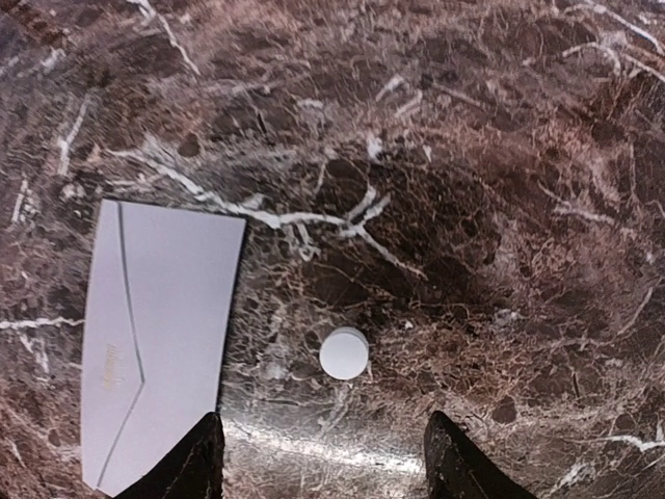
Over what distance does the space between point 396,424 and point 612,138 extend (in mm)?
228

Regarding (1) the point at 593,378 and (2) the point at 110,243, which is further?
(2) the point at 110,243

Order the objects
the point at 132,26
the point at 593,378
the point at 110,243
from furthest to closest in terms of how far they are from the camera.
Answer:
the point at 132,26 → the point at 110,243 → the point at 593,378

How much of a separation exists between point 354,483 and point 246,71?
10.39 inches

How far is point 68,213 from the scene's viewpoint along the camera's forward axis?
0.719 feet

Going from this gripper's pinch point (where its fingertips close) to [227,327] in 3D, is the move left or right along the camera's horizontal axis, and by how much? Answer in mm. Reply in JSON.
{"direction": "left", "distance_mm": 55}

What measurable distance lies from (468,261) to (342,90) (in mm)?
123

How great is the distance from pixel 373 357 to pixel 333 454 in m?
0.06

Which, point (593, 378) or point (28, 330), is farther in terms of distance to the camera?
point (28, 330)

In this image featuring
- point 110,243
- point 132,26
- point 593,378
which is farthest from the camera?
point 132,26

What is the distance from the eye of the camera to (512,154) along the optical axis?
0.602ft

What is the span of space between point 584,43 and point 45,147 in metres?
0.44

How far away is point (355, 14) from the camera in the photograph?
205mm

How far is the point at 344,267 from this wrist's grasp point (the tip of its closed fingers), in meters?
0.11

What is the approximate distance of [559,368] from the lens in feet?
0.55

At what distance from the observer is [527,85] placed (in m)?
0.19

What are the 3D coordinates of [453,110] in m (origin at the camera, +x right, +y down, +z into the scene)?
(0.077, -0.082, 0.190)

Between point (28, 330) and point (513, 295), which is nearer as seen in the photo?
point (513, 295)

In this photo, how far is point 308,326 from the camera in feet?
0.62

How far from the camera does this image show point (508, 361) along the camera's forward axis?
17.3 cm

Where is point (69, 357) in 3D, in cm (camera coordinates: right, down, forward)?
(-18.7, 7.9, 20.9)

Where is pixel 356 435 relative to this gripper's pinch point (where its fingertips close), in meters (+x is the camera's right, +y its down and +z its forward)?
(0.019, 0.051, 0.087)

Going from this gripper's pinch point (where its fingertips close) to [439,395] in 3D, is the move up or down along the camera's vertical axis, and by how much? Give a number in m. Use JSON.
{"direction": "down", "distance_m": 0.027}

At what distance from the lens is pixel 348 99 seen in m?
0.20

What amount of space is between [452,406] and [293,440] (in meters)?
0.09

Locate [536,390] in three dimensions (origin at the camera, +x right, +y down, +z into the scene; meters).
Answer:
(0.123, 0.081, 0.169)

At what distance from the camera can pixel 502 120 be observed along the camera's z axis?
0.19 meters
